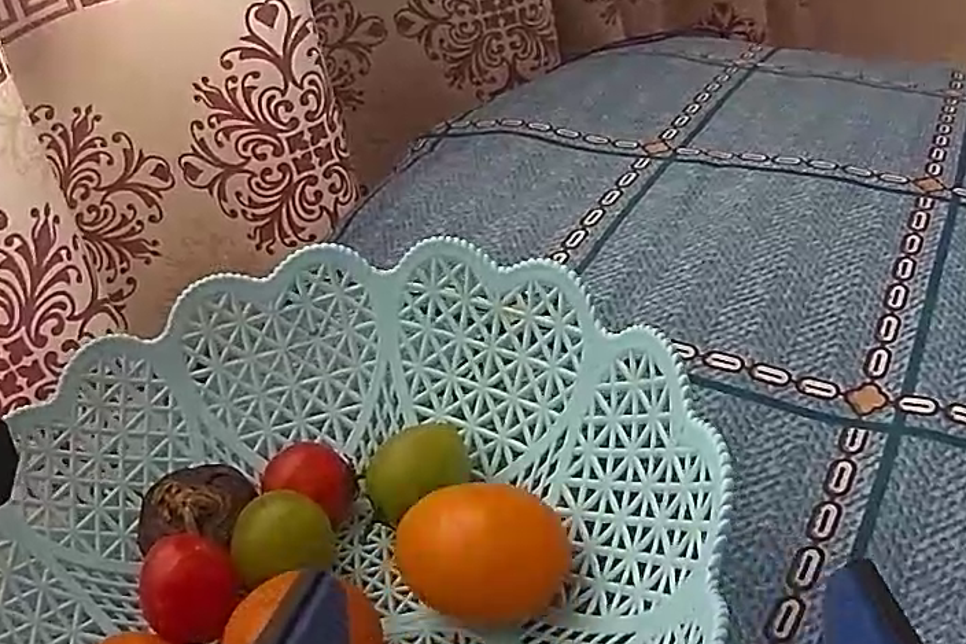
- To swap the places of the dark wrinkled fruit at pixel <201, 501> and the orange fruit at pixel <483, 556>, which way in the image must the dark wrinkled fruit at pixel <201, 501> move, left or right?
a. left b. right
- b
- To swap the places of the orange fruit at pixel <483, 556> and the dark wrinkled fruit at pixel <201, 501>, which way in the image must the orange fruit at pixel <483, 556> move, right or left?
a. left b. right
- a
